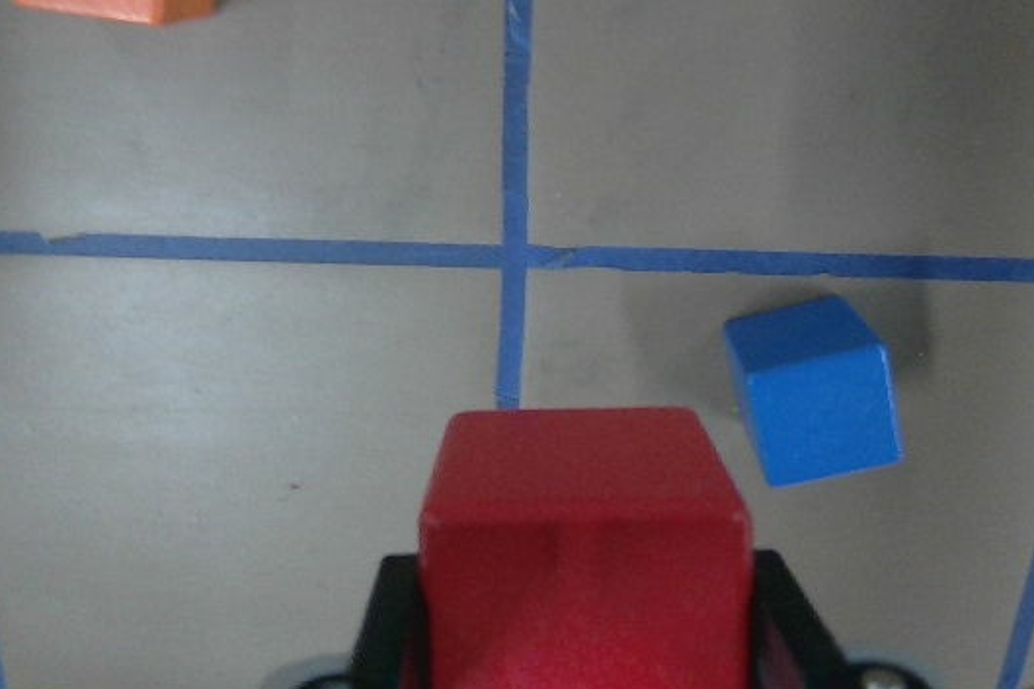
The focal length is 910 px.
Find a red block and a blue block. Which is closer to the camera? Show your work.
Red block: at (588, 568), depth ≈ 13.3 cm
Blue block: at (812, 383), depth ≈ 31.8 cm
Compare the depths: 13.3 < 31.8
Closer: red block
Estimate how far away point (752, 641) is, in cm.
14.0
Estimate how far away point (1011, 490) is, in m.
0.387
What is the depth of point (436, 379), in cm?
37.8
